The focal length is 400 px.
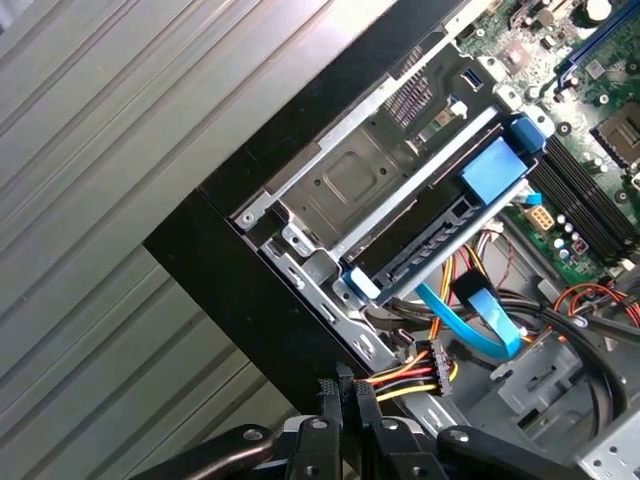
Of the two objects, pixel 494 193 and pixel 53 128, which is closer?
pixel 494 193

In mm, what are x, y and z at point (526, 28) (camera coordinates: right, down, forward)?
(169, -178, 320)

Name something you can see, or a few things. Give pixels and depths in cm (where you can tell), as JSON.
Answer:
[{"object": "disk", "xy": [440, 223], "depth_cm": 19.2}, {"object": "light-blue flat data cable", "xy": [495, 317]}]

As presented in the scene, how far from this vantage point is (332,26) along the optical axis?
0.339 m

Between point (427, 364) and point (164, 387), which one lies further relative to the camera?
point (164, 387)

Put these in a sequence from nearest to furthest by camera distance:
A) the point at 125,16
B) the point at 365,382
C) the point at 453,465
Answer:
1. the point at 453,465
2. the point at 365,382
3. the point at 125,16

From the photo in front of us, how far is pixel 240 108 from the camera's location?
343mm

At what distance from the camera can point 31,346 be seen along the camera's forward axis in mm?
353

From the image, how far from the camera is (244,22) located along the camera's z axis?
340 mm

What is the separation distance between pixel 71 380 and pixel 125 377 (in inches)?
1.95

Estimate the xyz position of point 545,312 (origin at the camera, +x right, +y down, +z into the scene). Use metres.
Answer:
(0.165, 0.049, 0.288)

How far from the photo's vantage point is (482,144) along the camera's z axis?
7.47 inches

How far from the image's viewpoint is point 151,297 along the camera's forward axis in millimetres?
351

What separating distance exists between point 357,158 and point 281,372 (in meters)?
0.216

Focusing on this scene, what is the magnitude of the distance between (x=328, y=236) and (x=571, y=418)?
0.792 feet

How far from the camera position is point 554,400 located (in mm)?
337

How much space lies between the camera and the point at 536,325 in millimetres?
315

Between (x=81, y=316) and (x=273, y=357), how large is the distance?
10.35 inches
